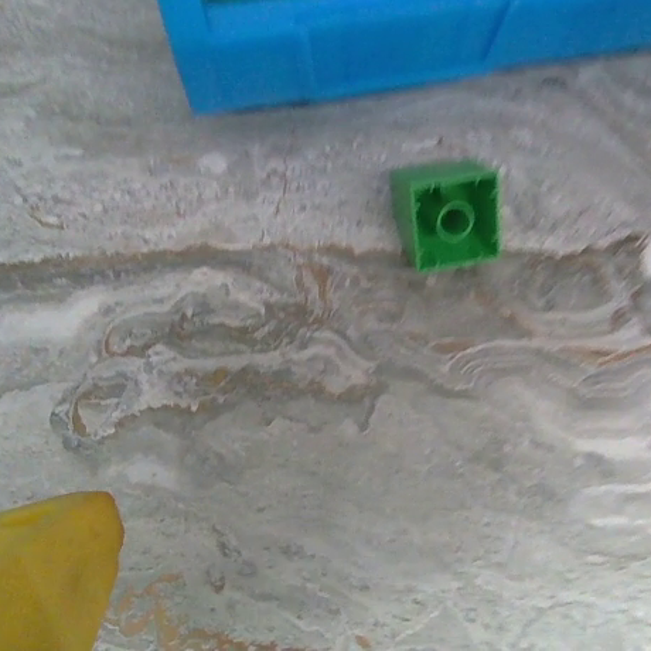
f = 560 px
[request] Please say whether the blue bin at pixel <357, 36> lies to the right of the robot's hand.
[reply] No
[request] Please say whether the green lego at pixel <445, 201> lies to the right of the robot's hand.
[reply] Yes
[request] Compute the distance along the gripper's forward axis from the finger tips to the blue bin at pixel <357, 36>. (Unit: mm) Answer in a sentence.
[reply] The approach depth from the fingertips to the blue bin at pixel <357, 36> is about 138 mm.
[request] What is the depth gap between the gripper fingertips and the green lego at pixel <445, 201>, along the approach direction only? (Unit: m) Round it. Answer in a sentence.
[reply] The green lego at pixel <445, 201> lies ahead of the gripper tips, along the gripper axis, by 0.12 m.
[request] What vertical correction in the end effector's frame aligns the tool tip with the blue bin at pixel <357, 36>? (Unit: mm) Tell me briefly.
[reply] Move 75 mm up.
